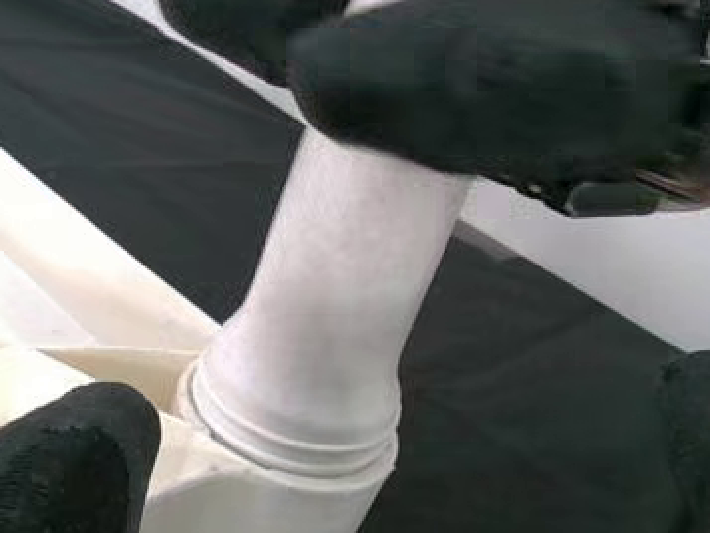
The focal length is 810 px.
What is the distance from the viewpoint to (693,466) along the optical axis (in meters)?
0.09

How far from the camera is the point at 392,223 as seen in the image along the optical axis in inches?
6.68

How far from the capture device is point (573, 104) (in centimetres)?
11.2

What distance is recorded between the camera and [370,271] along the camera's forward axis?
0.17m

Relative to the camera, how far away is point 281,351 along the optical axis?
0.615ft

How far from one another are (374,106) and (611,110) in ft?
0.11

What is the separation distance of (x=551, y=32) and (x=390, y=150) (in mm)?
26

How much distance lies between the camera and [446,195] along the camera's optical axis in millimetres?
169

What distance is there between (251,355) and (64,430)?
0.11 metres

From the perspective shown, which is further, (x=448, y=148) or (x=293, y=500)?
(x=293, y=500)

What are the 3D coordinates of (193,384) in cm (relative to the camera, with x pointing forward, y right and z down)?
(19.6, -3.9, 2.9)

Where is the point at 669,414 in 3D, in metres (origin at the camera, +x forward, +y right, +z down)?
(0.099, 0.038, 0.018)

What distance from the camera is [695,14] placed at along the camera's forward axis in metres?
0.14

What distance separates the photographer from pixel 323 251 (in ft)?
0.58

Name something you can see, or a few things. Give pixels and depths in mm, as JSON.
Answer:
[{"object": "corner socket", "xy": [281, 474], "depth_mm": 193}]

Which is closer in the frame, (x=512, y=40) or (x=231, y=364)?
(x=512, y=40)

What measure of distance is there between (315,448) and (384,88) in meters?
0.11
